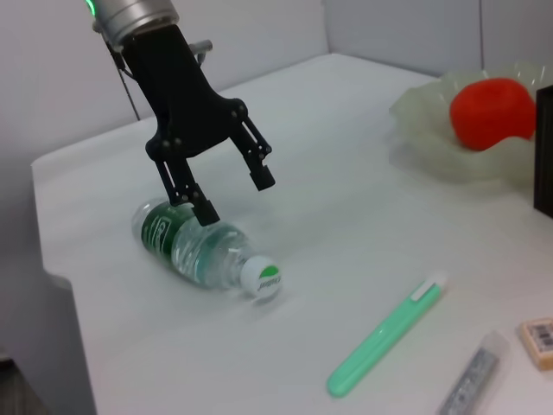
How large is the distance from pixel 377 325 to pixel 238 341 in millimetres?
108

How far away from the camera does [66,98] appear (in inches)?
35.19

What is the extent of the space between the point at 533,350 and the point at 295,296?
18.1cm

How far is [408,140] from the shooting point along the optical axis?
0.555m

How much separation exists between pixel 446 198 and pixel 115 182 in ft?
1.464

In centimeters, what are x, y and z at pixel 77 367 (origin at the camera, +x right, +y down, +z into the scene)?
(-42.9, 33.3, 110.5)

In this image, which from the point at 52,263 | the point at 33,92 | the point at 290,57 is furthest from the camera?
the point at 290,57

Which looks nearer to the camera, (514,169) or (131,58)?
(131,58)

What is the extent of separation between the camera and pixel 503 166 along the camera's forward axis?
1.656ft

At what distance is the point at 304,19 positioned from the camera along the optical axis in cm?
101.9

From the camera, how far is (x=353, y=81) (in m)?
0.873

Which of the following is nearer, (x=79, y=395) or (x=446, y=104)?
(x=446, y=104)

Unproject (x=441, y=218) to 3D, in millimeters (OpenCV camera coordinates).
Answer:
(148, 9, 486)

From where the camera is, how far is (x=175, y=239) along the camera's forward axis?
46.0cm

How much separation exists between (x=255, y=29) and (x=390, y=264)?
0.679m

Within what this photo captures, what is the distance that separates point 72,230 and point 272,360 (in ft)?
1.181

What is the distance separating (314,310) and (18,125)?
0.688 meters

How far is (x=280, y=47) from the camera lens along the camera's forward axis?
1022 mm

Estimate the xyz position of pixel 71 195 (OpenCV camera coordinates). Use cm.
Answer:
(-28.8, -1.8, 72.1)

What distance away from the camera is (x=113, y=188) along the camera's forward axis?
71.3cm

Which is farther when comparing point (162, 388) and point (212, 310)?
point (212, 310)

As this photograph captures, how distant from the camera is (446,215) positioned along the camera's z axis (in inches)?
19.20

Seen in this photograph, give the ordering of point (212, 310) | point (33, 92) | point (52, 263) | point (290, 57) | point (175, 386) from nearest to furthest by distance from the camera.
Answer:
point (175, 386) < point (212, 310) < point (52, 263) < point (33, 92) < point (290, 57)
